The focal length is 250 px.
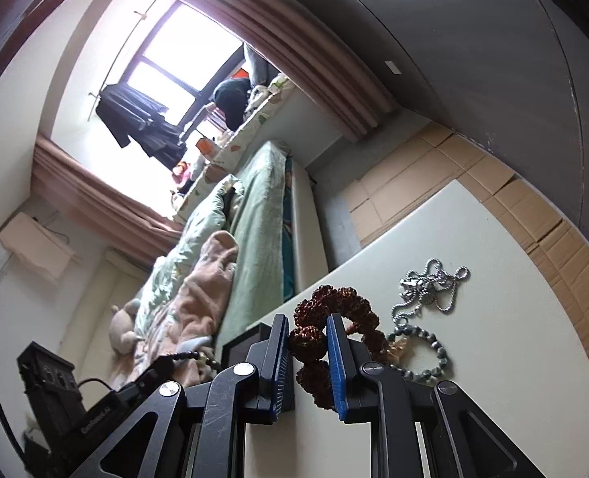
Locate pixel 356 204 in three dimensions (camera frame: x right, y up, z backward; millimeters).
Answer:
(309, 175, -1215)

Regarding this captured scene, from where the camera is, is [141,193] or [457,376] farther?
[141,193]

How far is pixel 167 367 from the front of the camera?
0.593 feet

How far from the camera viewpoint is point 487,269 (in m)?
0.179

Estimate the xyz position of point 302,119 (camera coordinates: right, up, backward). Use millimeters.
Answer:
(44, 819, -1551)

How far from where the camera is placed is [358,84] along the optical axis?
4.226 ft

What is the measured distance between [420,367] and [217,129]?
2595mm

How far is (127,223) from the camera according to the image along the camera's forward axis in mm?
1868

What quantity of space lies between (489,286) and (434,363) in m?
0.087

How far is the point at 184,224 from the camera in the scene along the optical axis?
2043 millimetres

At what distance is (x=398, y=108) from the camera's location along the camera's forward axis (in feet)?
4.687

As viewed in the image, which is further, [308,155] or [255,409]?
[308,155]

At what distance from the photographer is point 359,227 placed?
1.100 meters

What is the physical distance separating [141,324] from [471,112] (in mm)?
1940

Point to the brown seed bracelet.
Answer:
[334,304]

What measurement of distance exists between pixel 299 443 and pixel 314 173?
5.715ft

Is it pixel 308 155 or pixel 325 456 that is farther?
pixel 308 155

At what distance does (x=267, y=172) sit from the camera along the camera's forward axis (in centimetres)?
111.8
